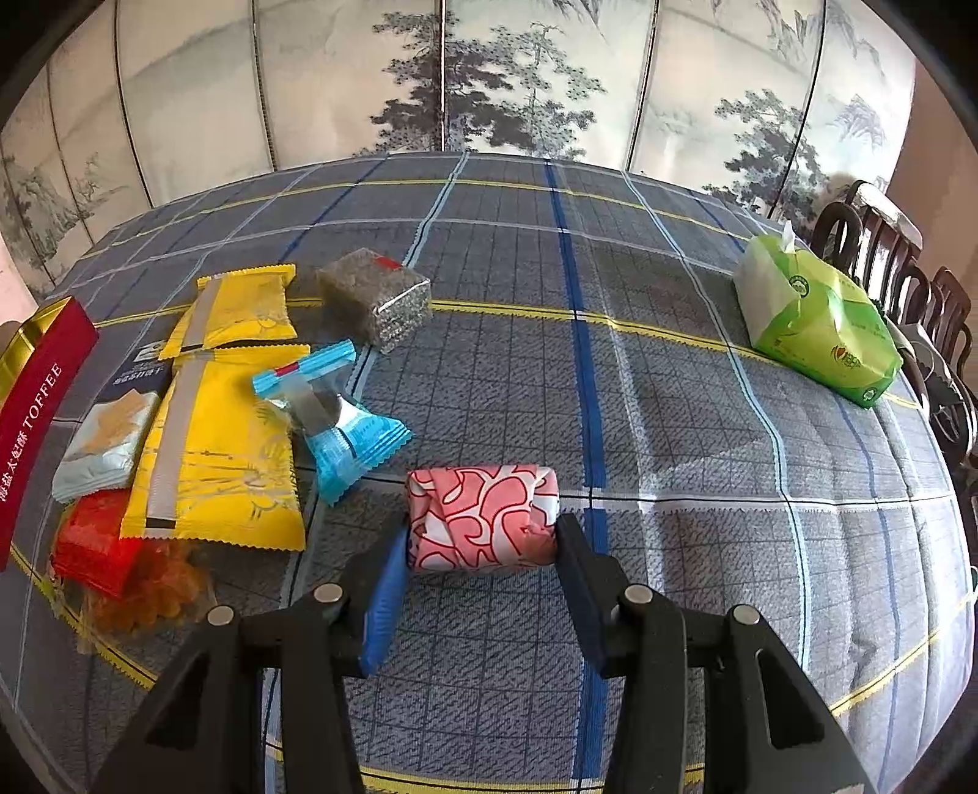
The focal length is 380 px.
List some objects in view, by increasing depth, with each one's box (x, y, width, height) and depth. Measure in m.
- yellow snack packet: [120, 344, 190, 206]; 0.111 m
- blue candy wrapper: [253, 340, 158, 166]; 0.130 m
- clear wrapped brown snack: [317, 248, 115, 106]; 0.161 m
- yellow snack packet: [158, 264, 139, 95]; 0.165 m

